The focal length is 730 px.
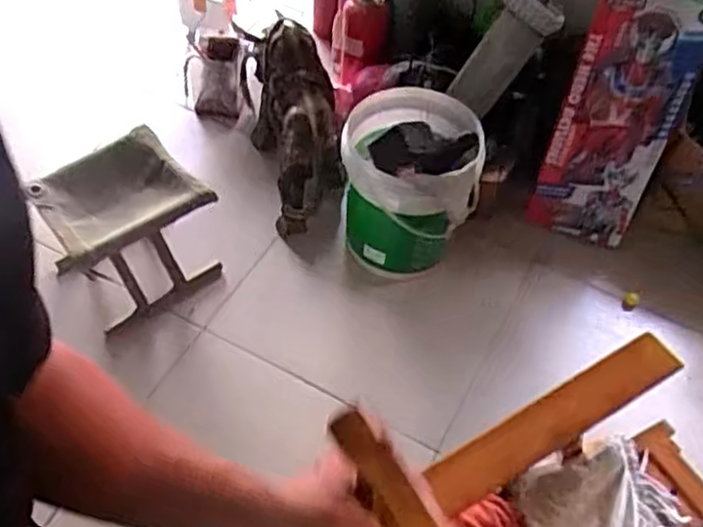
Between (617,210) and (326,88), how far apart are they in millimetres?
776

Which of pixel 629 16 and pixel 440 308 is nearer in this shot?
pixel 629 16

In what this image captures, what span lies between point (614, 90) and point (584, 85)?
6.6 centimetres

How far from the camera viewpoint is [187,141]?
2031mm

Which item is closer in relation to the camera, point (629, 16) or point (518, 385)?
point (629, 16)

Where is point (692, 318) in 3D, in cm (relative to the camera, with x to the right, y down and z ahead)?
(82.0, 13.3, 174.6)

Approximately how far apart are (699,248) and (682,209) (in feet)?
0.345

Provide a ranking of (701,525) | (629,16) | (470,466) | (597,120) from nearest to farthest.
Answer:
(470,466) < (701,525) < (629,16) < (597,120)

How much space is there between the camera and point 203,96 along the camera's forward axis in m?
1.976

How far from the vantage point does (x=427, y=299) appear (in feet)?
6.093

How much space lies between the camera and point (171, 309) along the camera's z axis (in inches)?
65.39

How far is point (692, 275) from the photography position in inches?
69.71

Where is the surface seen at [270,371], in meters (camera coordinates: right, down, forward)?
(-0.180, 0.242, 1.628)

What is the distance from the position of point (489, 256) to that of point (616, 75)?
1.713 ft

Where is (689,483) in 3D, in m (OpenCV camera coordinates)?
(0.523, 0.340, 1.124)

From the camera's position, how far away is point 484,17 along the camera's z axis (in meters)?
1.732

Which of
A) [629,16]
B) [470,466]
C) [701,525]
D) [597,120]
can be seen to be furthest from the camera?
[597,120]

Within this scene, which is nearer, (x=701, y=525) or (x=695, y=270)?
(x=701, y=525)

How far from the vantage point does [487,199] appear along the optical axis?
1823mm

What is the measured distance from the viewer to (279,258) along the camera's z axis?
177.6 cm

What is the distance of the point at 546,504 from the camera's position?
1027 millimetres

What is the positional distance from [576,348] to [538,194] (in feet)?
1.286

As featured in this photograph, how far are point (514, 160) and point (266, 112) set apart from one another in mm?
647
